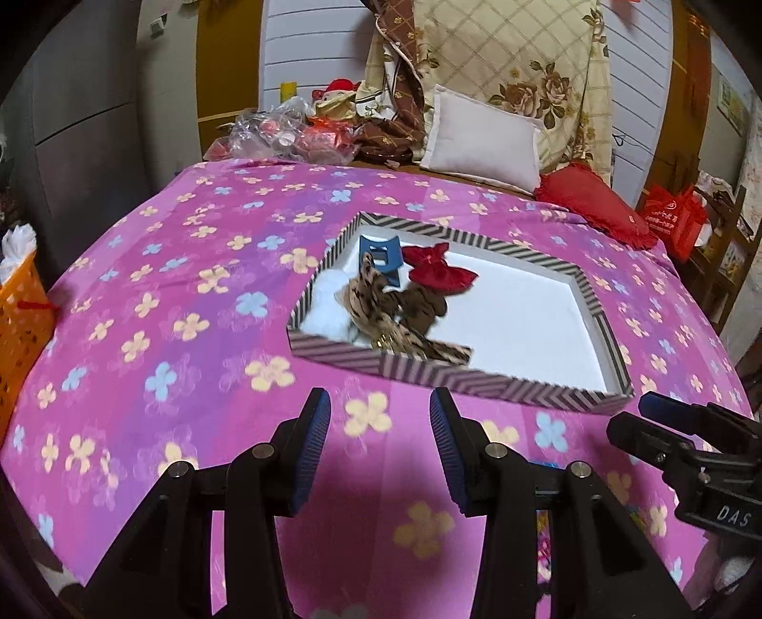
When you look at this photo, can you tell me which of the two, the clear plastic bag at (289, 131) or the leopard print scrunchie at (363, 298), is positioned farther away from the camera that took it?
clear plastic bag

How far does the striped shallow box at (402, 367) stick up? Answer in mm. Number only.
30

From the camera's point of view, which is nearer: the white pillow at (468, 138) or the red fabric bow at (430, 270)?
red fabric bow

